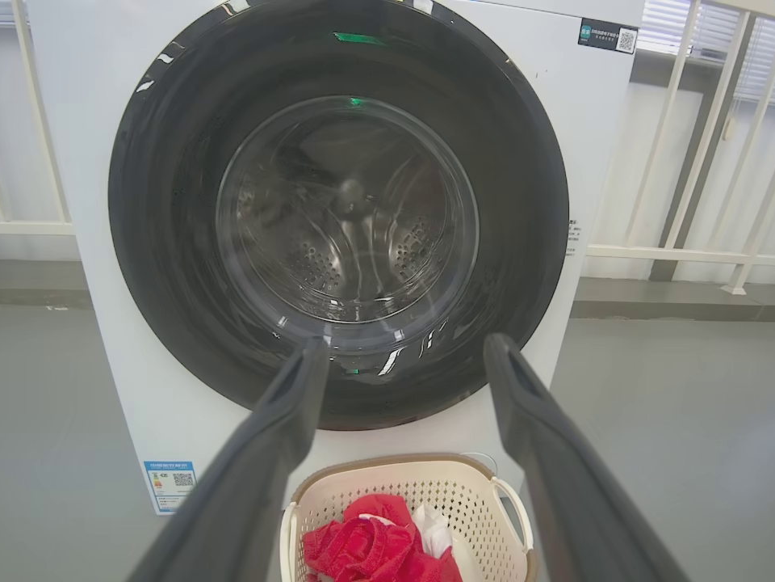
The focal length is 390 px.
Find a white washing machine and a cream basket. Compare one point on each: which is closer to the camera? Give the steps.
White washing machine: pixel (335, 154), depth ≈ 44.1 cm
Cream basket: pixel (446, 482), depth ≈ 61.3 cm
Depths: 44.1 < 61.3
Closer: white washing machine
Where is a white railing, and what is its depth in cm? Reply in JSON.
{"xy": [747, 257], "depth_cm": 159.0}
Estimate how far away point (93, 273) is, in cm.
43.5
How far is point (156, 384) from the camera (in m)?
0.503
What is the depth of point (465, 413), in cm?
58.5
